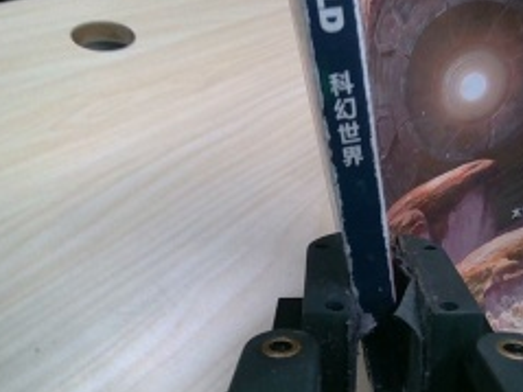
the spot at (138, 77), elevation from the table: 0 millimeters.
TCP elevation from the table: 134 millimeters.
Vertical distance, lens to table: 223 millimeters.
